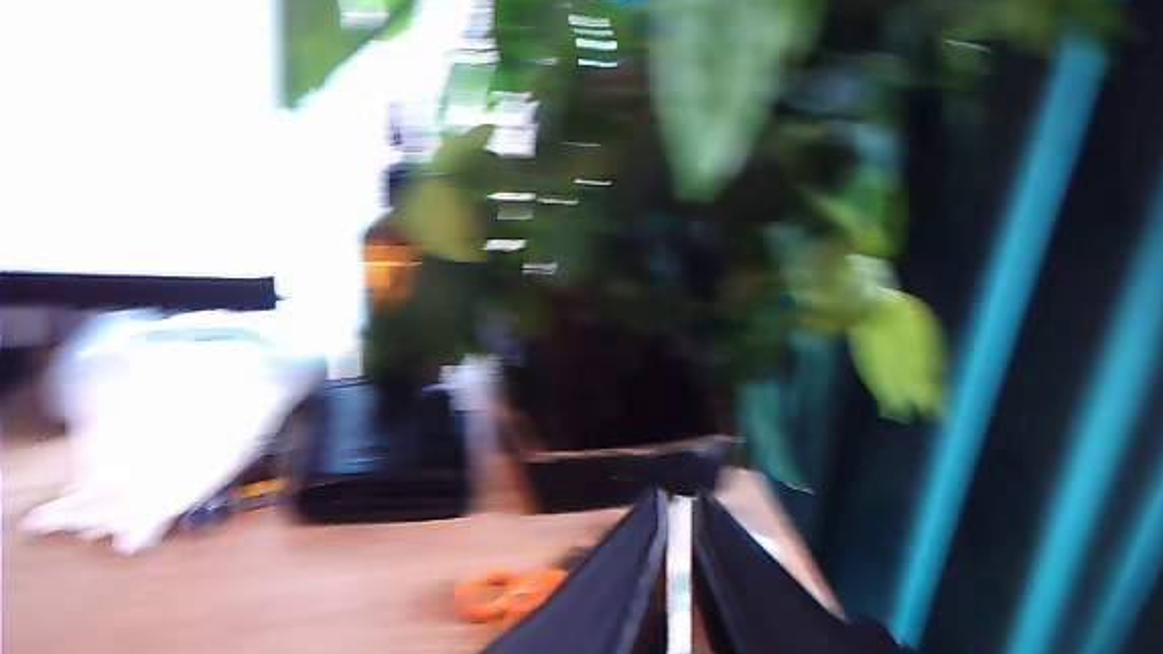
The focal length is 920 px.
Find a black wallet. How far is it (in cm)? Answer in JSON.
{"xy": [376, 455], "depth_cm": 50.0}
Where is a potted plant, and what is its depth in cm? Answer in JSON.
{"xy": [723, 33], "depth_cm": 25.5}
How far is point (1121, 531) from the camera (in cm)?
73.2
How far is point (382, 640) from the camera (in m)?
0.42
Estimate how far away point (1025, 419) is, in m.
0.72
